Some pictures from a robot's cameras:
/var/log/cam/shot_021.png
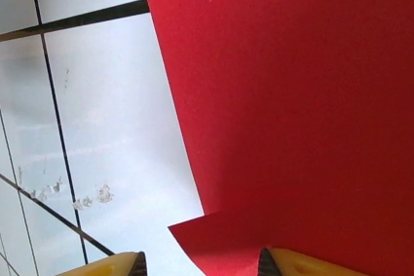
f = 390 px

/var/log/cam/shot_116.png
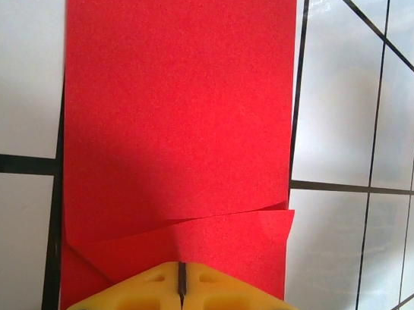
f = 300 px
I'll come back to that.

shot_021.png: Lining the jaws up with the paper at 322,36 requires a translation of 22mm right and 56mm up.
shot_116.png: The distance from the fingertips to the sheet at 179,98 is 56mm.
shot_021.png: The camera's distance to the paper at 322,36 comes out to 72mm.
